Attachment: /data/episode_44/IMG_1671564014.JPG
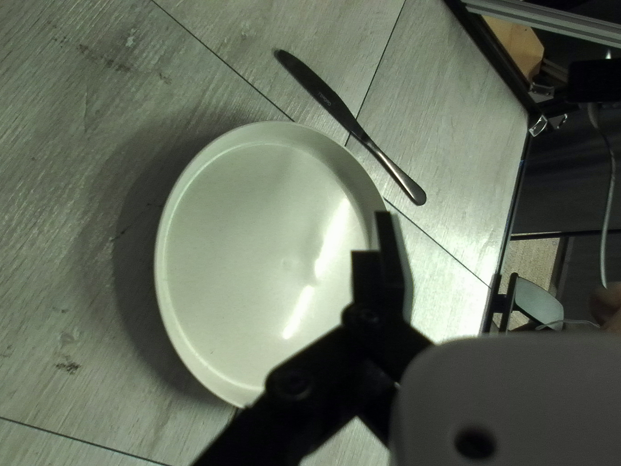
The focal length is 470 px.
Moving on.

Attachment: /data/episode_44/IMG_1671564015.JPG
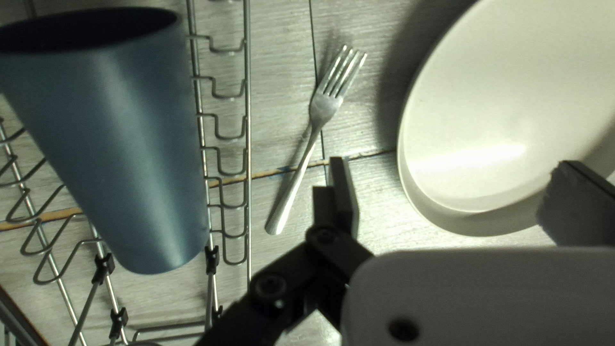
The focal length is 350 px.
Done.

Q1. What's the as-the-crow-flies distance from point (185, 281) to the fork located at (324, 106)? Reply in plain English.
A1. Best guess: 22 centimetres.

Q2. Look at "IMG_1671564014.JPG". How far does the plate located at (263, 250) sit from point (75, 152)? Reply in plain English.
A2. ~17 centimetres

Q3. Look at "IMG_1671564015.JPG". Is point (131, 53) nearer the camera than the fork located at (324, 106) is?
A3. yes

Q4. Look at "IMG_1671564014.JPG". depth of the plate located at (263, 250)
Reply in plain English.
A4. 42 centimetres or so.

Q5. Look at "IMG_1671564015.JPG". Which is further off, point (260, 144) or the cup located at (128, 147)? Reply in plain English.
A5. Point (260, 144).

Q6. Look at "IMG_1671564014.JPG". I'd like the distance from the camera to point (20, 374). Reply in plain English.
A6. The camera is 31 centimetres from point (20, 374).

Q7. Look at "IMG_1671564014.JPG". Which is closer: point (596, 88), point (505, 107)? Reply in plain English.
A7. The closer one is point (596, 88).

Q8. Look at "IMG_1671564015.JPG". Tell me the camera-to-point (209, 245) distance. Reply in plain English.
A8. The camera is 32 centimetres from point (209, 245).

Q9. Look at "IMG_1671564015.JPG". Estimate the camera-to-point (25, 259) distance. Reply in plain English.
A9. That's 30 centimetres.

